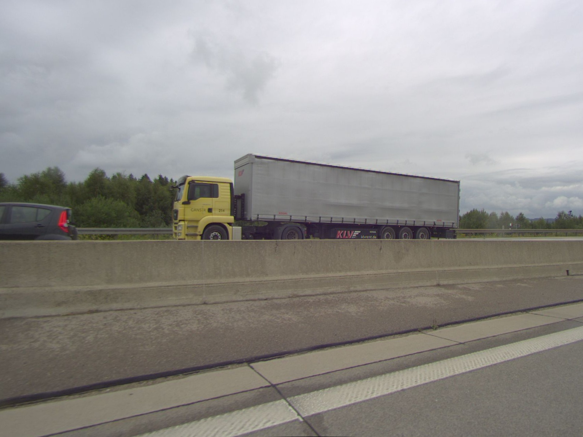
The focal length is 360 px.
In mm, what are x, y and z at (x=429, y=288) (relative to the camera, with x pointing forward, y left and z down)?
(7151, -2823, 1369)

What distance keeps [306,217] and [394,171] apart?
6.07m

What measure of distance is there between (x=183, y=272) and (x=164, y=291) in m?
0.37

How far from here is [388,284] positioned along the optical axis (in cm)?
714

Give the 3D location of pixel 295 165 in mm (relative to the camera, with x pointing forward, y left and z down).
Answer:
(16908, -219, -2418)

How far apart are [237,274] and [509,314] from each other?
177 inches

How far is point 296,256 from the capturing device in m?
6.44

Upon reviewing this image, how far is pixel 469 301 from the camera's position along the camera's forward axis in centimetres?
626

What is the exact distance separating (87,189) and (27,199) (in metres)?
9.94

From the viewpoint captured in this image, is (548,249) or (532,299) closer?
(532,299)

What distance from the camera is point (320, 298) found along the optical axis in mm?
6110

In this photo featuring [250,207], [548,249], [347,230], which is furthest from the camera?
[347,230]

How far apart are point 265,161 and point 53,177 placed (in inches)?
1699

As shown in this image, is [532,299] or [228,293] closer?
[228,293]

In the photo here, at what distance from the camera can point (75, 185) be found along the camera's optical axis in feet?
169

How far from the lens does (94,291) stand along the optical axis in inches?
200

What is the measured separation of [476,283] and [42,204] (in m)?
42.2

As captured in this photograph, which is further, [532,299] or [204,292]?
[532,299]

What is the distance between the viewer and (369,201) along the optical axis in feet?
62.1

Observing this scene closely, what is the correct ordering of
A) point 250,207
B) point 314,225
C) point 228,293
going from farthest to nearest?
1. point 314,225
2. point 250,207
3. point 228,293

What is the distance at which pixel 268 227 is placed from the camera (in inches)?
649

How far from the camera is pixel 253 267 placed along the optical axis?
6114 millimetres

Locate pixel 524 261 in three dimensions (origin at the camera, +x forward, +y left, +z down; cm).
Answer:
(912, -620, 109)
